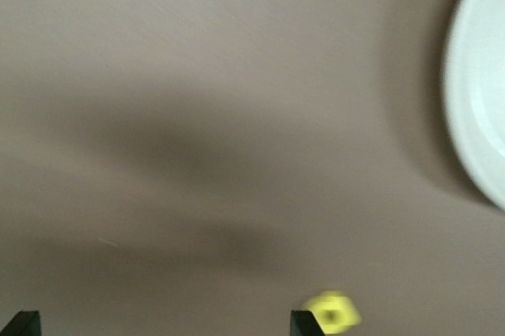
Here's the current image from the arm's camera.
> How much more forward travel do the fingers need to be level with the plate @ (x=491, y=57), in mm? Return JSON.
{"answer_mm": 74}
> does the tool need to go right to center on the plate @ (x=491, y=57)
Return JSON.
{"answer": true}
